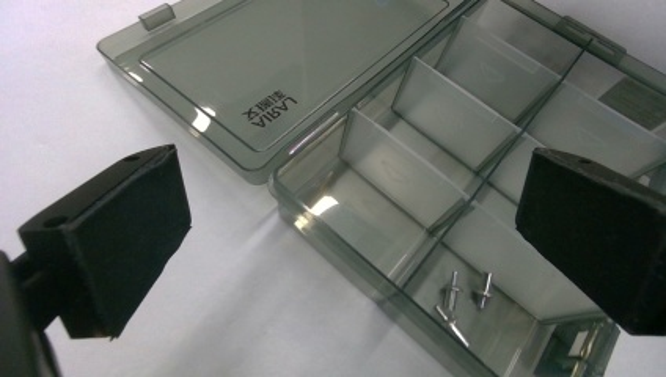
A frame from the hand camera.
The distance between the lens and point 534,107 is 19 cm.
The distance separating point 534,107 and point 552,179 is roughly 14 cm.
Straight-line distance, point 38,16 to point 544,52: 31 cm.
